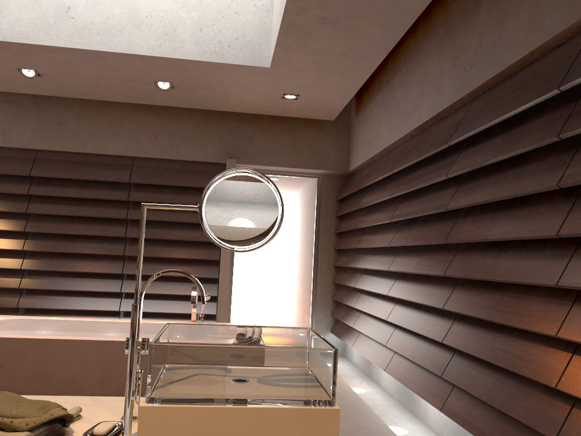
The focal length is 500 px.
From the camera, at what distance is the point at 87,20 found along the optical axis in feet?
12.5

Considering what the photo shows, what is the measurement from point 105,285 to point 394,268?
304 cm

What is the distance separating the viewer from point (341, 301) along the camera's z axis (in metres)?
5.25

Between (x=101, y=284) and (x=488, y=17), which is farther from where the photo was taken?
(x=101, y=284)

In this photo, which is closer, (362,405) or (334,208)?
(362,405)

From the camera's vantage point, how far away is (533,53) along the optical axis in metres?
2.31

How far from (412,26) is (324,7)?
115cm

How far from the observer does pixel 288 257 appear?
18.9ft

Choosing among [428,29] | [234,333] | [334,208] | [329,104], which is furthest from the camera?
[334,208]

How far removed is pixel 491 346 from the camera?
7.85ft

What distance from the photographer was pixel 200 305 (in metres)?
5.28

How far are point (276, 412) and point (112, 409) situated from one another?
18.0 inches

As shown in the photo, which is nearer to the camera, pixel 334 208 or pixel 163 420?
pixel 163 420

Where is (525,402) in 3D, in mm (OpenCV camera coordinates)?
(982, 771, 2107)

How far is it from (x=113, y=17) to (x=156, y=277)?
328 cm

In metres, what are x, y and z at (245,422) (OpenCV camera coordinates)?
(-0.09, 0.43, 1.07)

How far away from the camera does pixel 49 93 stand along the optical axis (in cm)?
496

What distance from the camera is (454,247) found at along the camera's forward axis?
2.95 m

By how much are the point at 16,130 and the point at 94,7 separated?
2034 millimetres

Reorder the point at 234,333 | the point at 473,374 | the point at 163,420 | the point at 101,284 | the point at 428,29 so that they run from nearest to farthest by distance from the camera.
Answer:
1. the point at 163,420
2. the point at 234,333
3. the point at 473,374
4. the point at 428,29
5. the point at 101,284

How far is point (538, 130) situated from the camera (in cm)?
214

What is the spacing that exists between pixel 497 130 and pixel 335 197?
10.8 ft

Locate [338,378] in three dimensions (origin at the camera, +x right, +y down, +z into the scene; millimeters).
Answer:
(411, 1380, 4317)
